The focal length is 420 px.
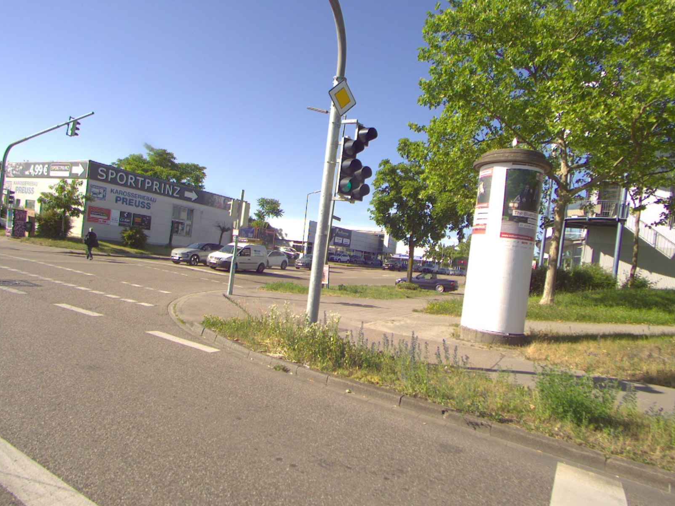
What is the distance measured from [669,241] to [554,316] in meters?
20.0

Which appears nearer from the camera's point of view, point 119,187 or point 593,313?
point 593,313

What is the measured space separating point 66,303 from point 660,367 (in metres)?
11.6

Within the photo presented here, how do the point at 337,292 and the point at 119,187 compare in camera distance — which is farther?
the point at 119,187

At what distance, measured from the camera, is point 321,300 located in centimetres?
661

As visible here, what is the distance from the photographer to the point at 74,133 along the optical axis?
20111mm

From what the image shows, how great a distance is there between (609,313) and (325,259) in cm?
1190

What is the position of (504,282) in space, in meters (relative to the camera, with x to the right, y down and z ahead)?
(3.59, 0.62, 9.09)

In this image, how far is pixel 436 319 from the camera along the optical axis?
41.1 ft

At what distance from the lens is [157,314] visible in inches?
350

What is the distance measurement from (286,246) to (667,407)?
63.8 meters

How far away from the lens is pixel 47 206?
28.9 metres

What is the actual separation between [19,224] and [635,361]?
1404 inches

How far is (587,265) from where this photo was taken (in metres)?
27.9

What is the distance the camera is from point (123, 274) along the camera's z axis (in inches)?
648

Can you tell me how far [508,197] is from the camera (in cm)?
917

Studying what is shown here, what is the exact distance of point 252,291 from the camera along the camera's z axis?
1671 centimetres

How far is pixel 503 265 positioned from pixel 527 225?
0.97 m

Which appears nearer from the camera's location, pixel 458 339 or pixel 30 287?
pixel 458 339

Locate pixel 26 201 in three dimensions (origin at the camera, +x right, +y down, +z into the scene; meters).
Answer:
(-28.56, -4.56, 37.32)

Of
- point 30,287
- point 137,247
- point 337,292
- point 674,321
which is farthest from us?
point 137,247

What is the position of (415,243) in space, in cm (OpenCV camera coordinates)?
(484, -56, 2614)

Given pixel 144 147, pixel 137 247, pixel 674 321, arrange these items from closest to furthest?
pixel 674 321 < pixel 137 247 < pixel 144 147
